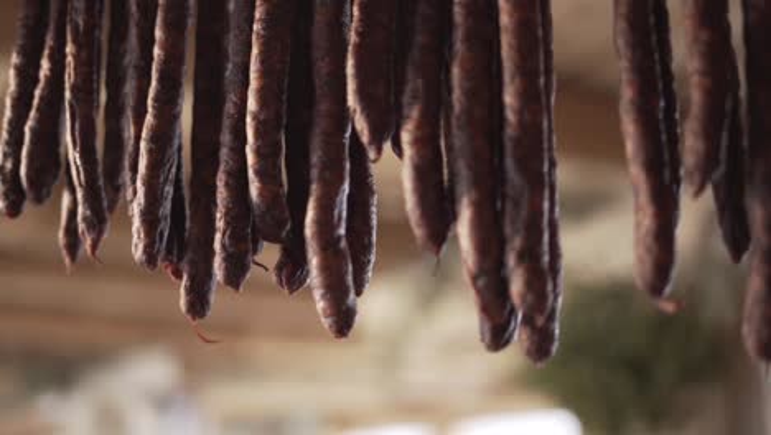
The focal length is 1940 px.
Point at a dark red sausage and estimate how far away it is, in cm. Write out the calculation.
Location: (732, 187)
Opposite edges: (735, 262), (737, 81)
Apparent span = √((737 − 735)² + (262 − 81)²) = 181 px
Actual span ≈ 11.5 cm
Distance = focal length × actual span ÷ apparent span = 1940 × 11.5 ÷ 181 = 123.3 cm
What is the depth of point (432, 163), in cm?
126.0
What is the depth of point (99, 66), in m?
1.522
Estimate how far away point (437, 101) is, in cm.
128.3
